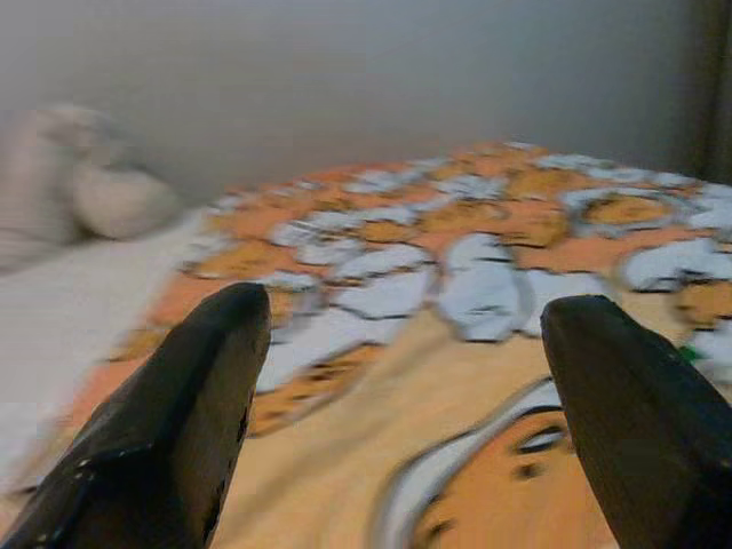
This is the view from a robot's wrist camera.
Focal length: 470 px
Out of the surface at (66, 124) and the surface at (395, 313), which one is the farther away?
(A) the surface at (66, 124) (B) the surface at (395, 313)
(A)
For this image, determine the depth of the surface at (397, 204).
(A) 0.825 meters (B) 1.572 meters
(A)
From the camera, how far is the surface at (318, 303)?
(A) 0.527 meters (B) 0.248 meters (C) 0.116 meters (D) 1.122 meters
(A)
